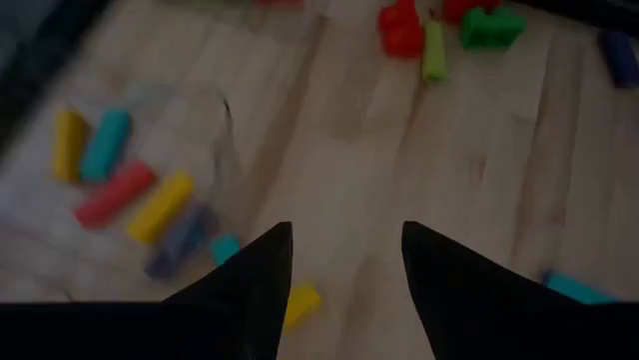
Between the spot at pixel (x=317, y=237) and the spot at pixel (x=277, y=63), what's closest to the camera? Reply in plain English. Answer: The spot at pixel (x=317, y=237) is closer to the camera.
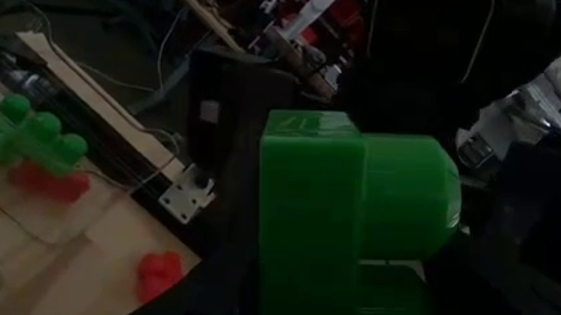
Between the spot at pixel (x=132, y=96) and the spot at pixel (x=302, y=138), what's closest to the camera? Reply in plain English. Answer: The spot at pixel (x=302, y=138) is closer to the camera.
